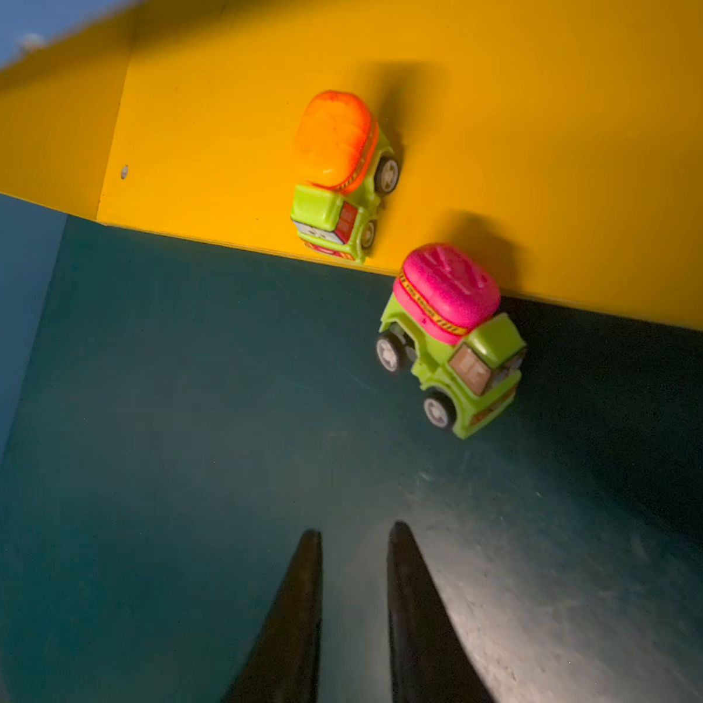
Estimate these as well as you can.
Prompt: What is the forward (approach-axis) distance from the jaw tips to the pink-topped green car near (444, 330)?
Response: Approx. 38 millimeters

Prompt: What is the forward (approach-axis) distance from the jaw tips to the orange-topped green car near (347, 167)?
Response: Approx. 81 millimeters

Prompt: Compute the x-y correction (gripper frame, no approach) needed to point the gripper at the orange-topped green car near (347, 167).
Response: Right 1 millimeter, then up 74 millimeters

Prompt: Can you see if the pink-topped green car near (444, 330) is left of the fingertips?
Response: No

